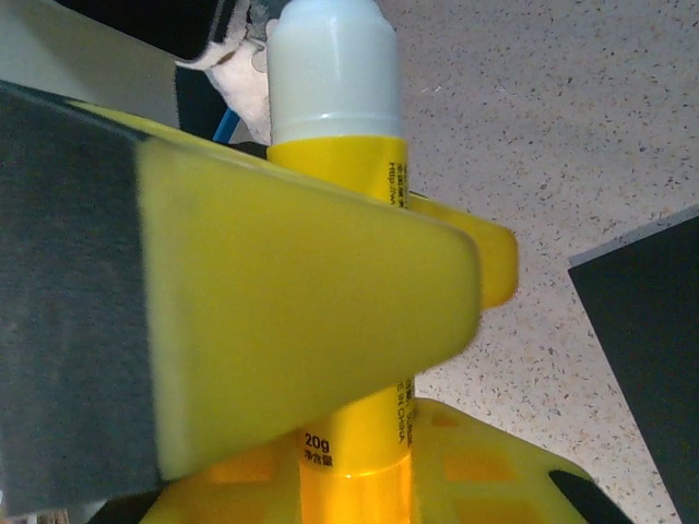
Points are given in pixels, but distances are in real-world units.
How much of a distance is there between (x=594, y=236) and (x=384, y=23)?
263 millimetres

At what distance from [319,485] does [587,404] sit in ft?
0.813

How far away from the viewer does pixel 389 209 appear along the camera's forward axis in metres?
0.052

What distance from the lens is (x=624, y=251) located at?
26.7 cm

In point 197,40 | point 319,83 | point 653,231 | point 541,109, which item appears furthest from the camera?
point 541,109

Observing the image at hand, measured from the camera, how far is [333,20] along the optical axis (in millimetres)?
66

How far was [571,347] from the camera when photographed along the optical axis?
274mm

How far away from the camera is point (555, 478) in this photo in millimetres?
60

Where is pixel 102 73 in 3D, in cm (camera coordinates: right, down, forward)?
(-5.7, -4.4, 9.6)

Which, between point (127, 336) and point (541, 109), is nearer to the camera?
point (127, 336)

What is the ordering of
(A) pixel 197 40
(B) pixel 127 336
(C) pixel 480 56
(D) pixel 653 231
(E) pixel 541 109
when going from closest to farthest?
(B) pixel 127 336
(A) pixel 197 40
(D) pixel 653 231
(E) pixel 541 109
(C) pixel 480 56

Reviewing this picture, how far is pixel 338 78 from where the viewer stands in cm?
6.6

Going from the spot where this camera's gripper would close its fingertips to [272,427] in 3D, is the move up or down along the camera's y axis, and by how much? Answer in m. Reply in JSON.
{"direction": "up", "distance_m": 0.018}

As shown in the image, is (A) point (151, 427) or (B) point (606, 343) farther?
(B) point (606, 343)

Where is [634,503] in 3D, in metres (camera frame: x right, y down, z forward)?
(0.158, 0.132, 0.236)

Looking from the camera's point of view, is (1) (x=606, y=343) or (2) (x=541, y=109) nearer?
(1) (x=606, y=343)

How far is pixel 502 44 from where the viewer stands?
14.25 inches

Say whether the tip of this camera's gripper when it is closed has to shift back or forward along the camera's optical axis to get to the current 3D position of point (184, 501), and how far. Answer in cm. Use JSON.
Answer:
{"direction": "back", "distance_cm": 3.6}

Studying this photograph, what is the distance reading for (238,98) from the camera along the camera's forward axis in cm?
49.1

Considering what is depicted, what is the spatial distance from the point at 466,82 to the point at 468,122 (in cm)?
4.1

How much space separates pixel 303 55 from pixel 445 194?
1.018 ft

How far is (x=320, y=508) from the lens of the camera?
7.2 cm

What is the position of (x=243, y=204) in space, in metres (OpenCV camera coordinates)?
(-0.010, -0.006, 0.041)

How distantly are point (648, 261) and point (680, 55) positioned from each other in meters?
0.138

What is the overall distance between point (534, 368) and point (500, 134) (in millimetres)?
184

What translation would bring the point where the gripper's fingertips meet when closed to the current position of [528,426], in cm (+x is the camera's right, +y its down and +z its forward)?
(11.5, 7.1, 18.7)

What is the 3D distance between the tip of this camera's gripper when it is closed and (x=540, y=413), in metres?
0.229
